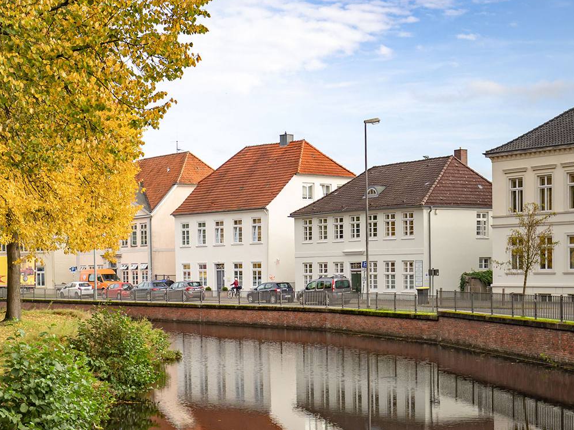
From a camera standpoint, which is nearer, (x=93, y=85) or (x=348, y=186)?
(x=93, y=85)

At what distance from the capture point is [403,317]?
3489cm

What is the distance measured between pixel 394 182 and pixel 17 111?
139 ft

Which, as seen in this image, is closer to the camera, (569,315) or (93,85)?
(93,85)

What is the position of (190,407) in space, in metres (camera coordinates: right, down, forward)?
(-2.16, 4.32, 19.62)

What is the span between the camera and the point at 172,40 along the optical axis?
15460 millimetres

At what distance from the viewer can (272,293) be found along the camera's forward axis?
43.8 m

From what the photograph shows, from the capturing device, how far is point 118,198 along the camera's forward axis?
110 ft

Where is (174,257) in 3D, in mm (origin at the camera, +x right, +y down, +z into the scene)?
(-8853, 3348, 68872)

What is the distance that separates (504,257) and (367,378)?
2079 centimetres

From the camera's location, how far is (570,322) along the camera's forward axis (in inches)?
1018

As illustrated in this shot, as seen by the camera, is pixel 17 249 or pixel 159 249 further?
pixel 159 249

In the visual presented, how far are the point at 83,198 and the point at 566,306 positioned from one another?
15516mm

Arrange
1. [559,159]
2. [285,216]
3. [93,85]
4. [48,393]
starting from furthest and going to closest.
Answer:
[285,216]
[559,159]
[93,85]
[48,393]

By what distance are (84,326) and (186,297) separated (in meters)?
26.7

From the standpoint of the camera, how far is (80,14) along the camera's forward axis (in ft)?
46.6

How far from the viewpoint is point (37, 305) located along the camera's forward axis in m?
52.0

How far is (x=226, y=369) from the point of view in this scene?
2627 cm

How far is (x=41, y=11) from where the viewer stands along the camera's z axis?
14.0 m

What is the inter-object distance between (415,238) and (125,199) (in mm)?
21065

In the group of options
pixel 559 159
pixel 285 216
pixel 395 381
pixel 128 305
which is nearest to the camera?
pixel 395 381

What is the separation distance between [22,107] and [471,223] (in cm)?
4168

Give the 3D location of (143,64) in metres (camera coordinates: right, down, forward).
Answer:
(-2.59, -2.72, 15.79)
